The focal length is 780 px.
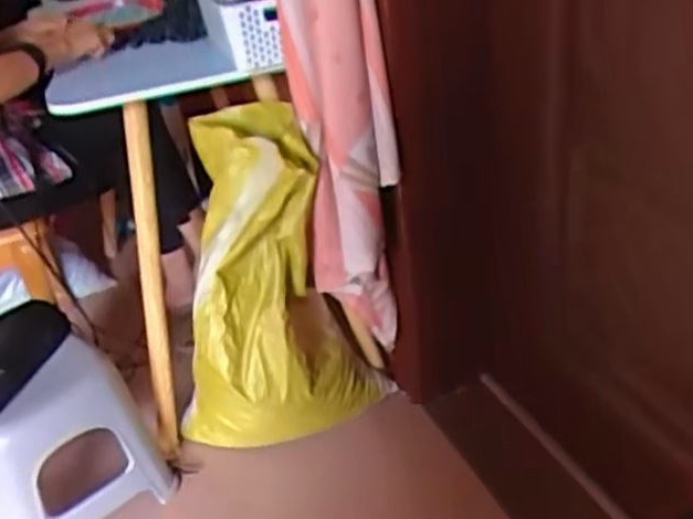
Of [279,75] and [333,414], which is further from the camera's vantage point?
[333,414]

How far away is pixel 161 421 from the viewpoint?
1.54 meters

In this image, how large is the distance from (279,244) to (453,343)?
48.1 cm

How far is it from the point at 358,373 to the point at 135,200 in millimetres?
589

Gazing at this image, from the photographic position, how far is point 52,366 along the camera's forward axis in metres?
1.37

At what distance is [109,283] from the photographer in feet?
6.79

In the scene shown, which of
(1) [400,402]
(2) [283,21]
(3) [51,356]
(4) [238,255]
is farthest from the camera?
(1) [400,402]

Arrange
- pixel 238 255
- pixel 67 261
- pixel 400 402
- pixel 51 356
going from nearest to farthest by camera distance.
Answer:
pixel 51 356, pixel 238 255, pixel 400 402, pixel 67 261

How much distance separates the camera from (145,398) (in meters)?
1.67

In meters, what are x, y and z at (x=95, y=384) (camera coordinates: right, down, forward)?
(-0.445, 0.223, 1.403)

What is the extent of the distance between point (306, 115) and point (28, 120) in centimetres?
61.0

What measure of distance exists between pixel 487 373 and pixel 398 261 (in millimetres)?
390

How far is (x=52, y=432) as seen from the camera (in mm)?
1318

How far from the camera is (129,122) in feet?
4.41

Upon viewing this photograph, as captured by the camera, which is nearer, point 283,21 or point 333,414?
point 283,21

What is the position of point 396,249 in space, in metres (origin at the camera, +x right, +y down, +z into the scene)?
(0.091, -0.019, 1.413)

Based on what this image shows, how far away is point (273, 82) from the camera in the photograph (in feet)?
4.45

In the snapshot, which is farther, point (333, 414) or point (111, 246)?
point (111, 246)

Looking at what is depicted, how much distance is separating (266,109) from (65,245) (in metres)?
0.90

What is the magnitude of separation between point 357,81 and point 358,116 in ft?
0.26

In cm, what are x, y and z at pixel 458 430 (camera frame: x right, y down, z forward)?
(26.0, 39.8, 180.6)

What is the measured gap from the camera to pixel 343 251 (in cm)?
134.2

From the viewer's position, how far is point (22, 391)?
1.33 m
